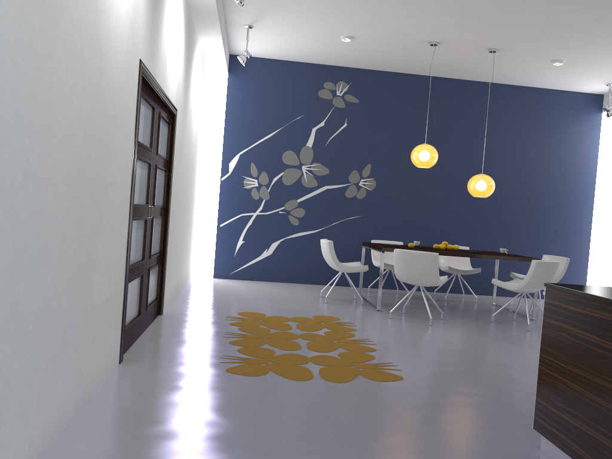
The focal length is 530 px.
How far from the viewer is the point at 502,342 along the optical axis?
5.25 meters

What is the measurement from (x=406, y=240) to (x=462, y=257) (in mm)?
922

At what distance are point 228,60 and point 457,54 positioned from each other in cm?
339

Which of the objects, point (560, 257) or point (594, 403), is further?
point (560, 257)

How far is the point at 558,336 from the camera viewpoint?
2.59 m

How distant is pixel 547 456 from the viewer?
104 inches

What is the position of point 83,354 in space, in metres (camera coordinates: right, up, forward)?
(-1.16, -0.65, 2.78)

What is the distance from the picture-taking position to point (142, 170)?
4.07m

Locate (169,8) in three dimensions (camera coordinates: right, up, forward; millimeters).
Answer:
(-1157, 1871, 4490)

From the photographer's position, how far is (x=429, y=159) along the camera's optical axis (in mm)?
6878

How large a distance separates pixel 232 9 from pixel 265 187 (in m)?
2.83

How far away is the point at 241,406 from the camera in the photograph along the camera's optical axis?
3.00 meters

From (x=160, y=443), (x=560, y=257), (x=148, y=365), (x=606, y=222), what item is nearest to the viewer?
(x=160, y=443)

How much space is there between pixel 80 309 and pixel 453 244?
701 centimetres

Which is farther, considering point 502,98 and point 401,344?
point 502,98

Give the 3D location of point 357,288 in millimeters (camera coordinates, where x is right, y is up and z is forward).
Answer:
(826, -941, 8470)

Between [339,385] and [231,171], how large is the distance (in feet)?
17.5

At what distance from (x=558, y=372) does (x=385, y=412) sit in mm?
987

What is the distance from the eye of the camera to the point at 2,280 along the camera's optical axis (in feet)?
5.86

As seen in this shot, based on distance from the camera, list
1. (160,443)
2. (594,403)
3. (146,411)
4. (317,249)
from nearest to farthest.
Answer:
1. (594,403)
2. (160,443)
3. (146,411)
4. (317,249)

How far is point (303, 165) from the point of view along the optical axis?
8.41 m

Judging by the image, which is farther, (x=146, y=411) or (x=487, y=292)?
(x=487, y=292)

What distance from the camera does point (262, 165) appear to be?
8.34 meters
